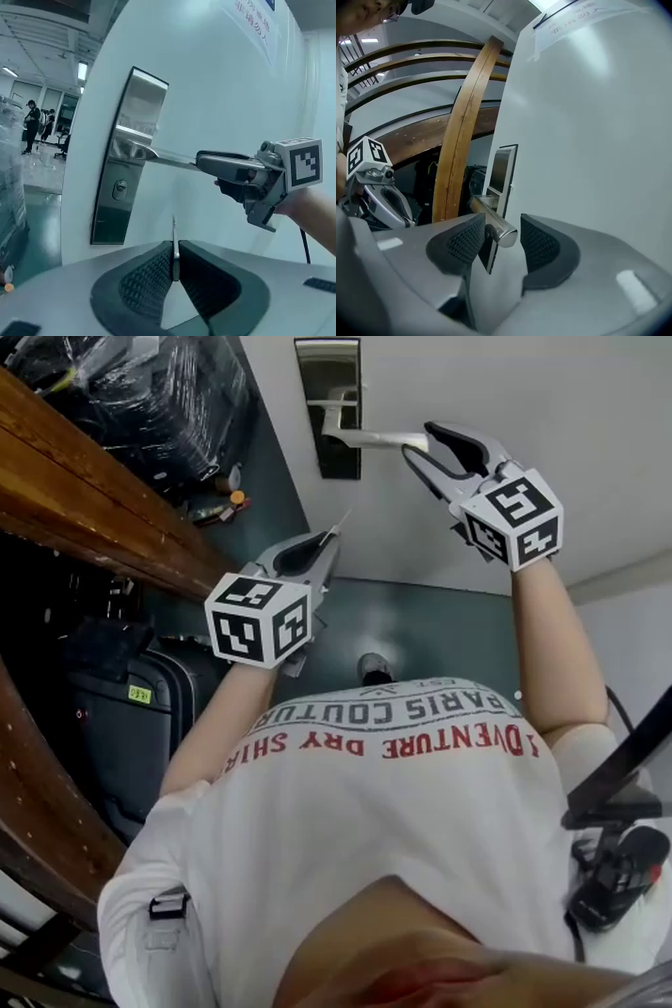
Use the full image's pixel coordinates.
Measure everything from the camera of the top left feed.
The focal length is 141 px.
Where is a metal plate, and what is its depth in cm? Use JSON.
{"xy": [138, 102], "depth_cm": 21.1}
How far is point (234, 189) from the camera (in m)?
0.234
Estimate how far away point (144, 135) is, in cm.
23.2
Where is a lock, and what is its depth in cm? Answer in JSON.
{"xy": [120, 188], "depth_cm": 23.8}
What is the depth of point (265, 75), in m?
0.365
